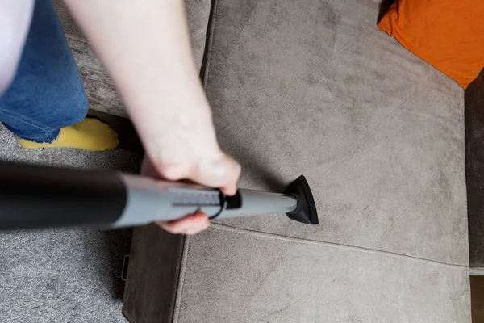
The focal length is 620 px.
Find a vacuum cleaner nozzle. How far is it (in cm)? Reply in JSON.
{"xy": [302, 202], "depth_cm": 146.9}
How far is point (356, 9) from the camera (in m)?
1.761
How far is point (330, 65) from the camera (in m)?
1.664
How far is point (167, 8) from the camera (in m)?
0.891
